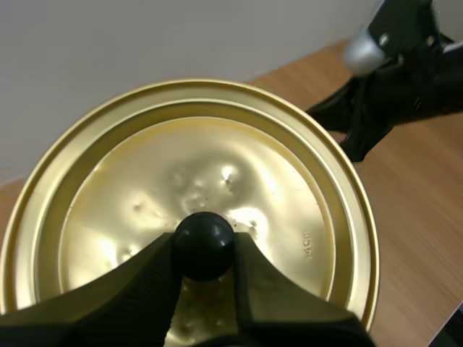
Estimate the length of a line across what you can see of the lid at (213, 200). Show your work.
Actual span ≈ 16.8 cm
Endpoints: (22, 193), (369, 207)
Span in the image = √((369 − 22)² + (207 − 193)²) = 347 px
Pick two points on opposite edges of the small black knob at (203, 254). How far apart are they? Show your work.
Actual span ≈ 2.9 cm
Endpoints: (203, 212), (203, 280)
Span in the image = 280 − 212 = 68 px
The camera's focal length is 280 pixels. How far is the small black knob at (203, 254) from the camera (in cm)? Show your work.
Distance from the camera = focal length × actual span / span in the image = 280 × 2.9 / 68 = 11.9 cm
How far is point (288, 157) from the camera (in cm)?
15.7
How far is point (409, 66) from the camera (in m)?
0.212
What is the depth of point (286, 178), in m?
0.154
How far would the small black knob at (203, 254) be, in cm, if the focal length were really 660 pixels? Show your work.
Distance from the camera = focal length × actual span / span in the image = 660 × 2.9 / 68 = 28.1 cm
